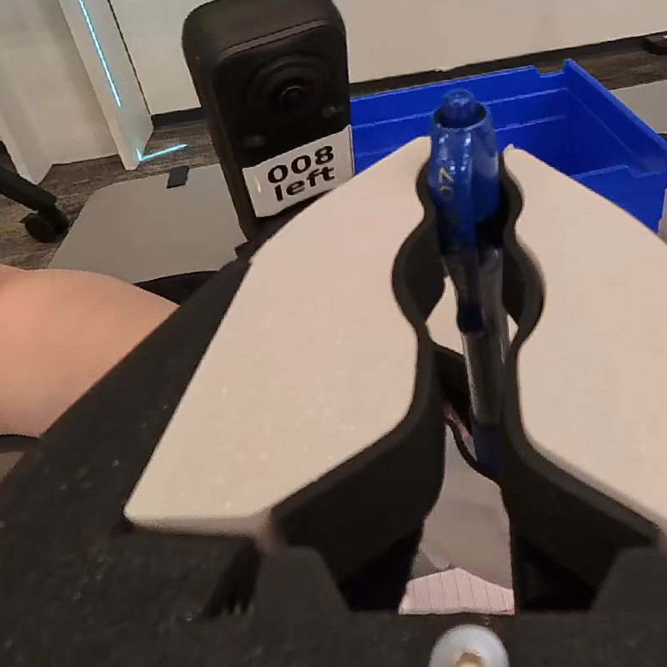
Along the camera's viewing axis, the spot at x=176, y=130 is 292 cm out.
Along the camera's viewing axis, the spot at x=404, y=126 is 57 cm out.
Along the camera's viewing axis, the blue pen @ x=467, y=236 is 11 cm out.
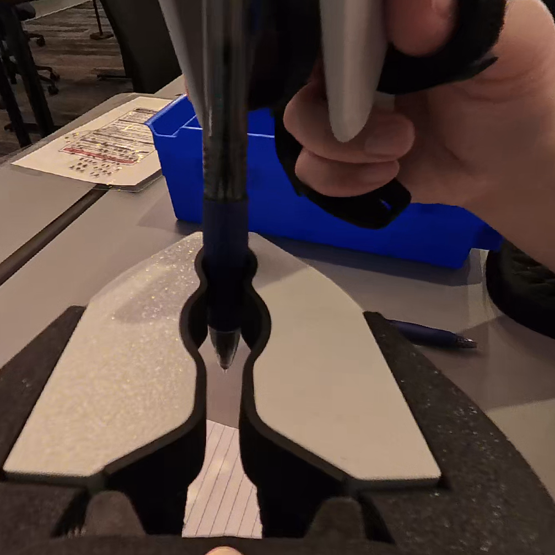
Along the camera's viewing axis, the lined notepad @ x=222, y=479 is 24 cm out.
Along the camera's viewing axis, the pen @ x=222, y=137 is 9 cm out.
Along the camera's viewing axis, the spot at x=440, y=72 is 11 cm out.
